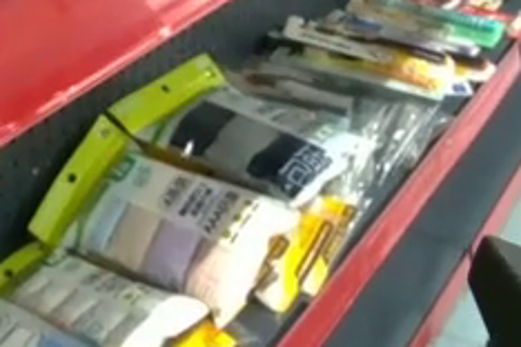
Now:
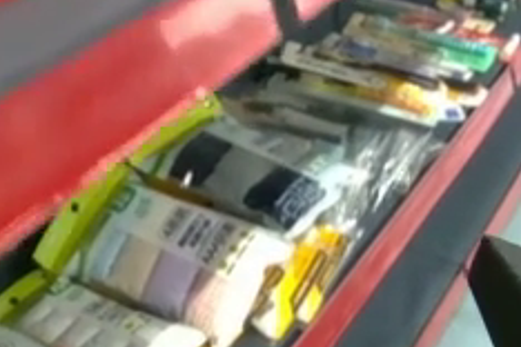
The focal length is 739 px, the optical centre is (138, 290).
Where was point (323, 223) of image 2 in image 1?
[329, 193]
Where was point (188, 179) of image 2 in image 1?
[189, 148]
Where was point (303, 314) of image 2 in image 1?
[309, 287]
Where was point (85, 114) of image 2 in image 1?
[78, 9]
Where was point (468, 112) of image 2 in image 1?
[476, 87]
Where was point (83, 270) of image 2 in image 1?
[80, 241]
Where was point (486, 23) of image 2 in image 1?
[493, 0]
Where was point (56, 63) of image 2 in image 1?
out of view
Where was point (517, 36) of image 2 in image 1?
out of view
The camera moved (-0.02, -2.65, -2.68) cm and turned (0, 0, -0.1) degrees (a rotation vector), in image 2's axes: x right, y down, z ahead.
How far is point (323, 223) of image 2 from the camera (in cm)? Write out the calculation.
In image 1: (329, 193)
Lens distortion: small
With the camera's turn undone = (329, 193) rotated by (0, 0, 0.1) degrees = (329, 193)
Shift in y = 193 - 223 = -30 px
Pixels from centre = 193 - 290 = -97 px
Depth = (focal length × move down - pixels from centre × move ahead) / shift = (739 × (-2.65) - (-97) × (-2.68)) / (-30) = (-1958.35 - 259.96) / (-30) = -2218.31 / (-30) = 73.9 cm
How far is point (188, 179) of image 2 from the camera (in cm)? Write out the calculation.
In image 1: (189, 148)
Lens distortion: small
With the camera's turn undone = (189, 148) rotated by (0, 0, 0.1) degrees = (189, 148)
Shift in y = 148 - 179 = -31 px
Pixels from centre = 148 - 290 = -142 px
Depth = (focal length × move down - pixels from centre × move ahead) / shift = (739 × (-2.65) - (-142) × (-2.68)) / (-31) = (-1958.35 - 380.56) / (-31) = -2338.91 / (-31) = 75.4 cm
